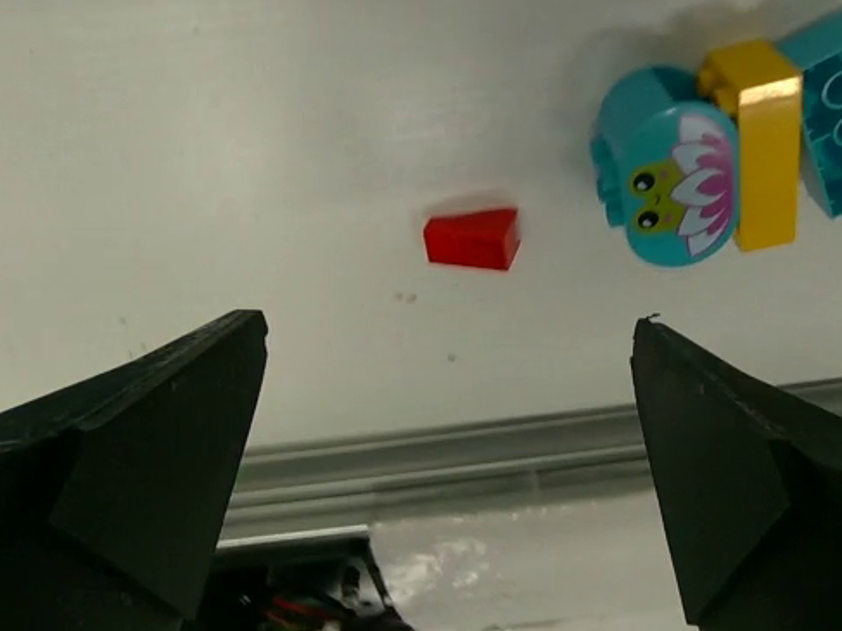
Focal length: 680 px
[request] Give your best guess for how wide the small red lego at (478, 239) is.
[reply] Roughly 20 mm.
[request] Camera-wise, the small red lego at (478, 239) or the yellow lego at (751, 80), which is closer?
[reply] The yellow lego.
